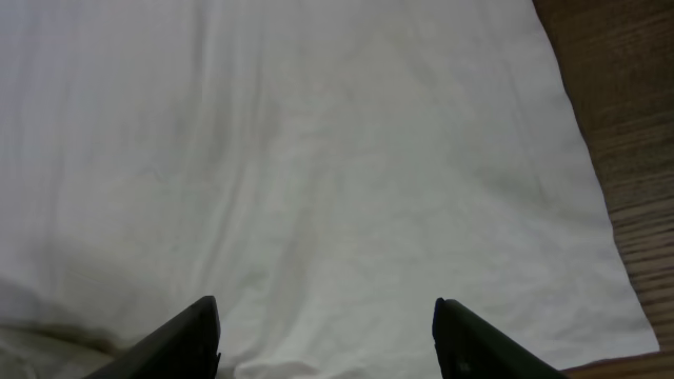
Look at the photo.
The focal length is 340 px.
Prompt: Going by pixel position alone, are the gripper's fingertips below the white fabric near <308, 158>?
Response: yes

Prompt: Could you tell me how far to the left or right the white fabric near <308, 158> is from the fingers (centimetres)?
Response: 1.6 to the left

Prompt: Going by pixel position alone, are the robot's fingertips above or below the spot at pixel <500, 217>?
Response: below

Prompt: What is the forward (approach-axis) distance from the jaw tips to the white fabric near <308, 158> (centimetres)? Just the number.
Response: 11.9

